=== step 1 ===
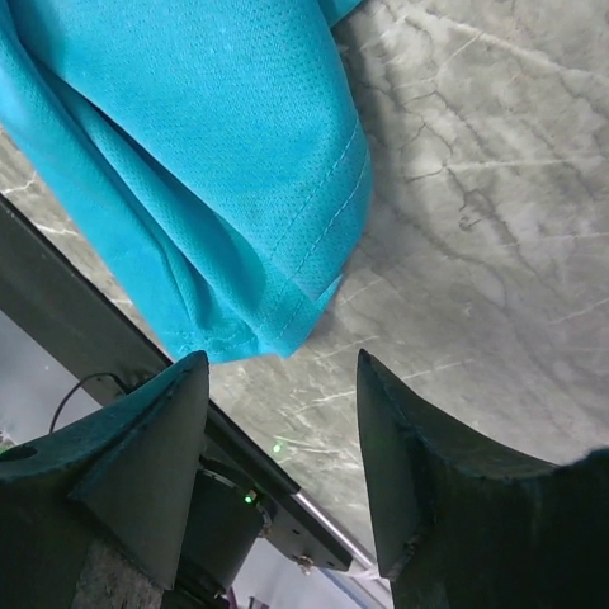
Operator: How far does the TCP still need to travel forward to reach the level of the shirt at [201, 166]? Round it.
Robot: approx. 4 cm
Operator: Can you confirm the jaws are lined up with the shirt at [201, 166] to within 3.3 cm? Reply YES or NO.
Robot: NO
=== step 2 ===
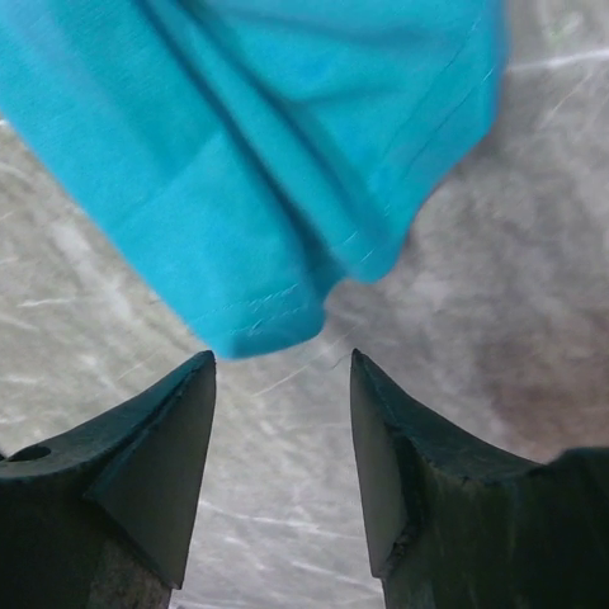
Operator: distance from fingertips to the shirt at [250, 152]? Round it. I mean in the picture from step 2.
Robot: approx. 6 cm
